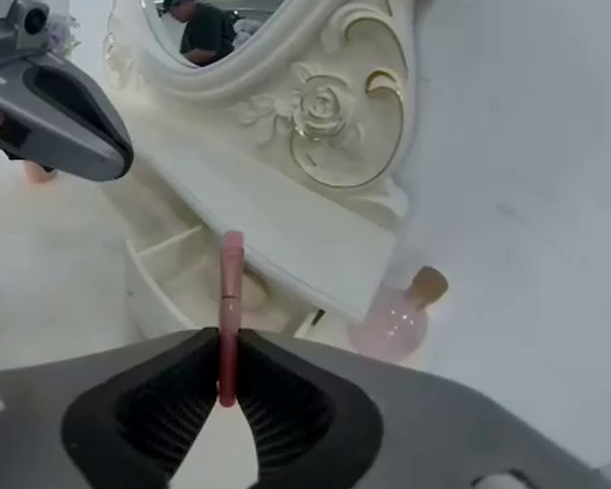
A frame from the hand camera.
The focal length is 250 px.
Could you estimate how far the point at x=181, y=261 is from the camera in m? No need to be exact.
Approximately 0.22 m.
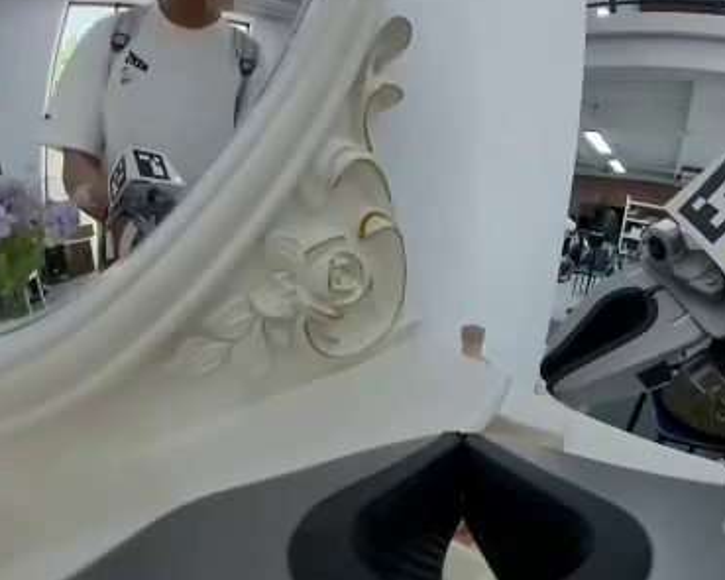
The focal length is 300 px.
Could you estimate how far the point at x=368, y=459 is from the camera in m? No need to be exact.
Approximately 0.09 m.
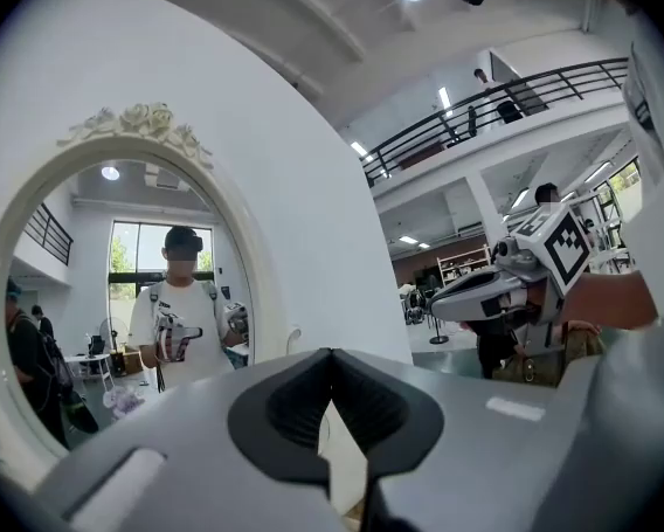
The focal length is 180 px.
Could you estimate how far the point at x=474, y=184 is from the camera in m? No need to be exact.
Approximately 1.93 m.
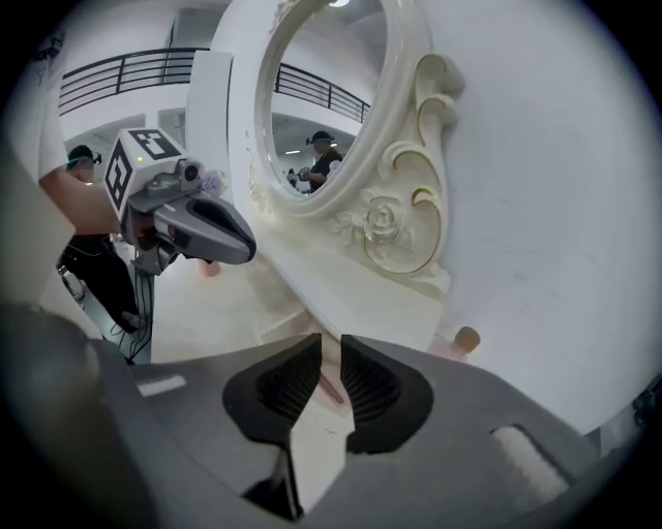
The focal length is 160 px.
Could you estimate how far the point at x=237, y=235 is from the camera in m? No need to be exact.
Approximately 0.15 m.
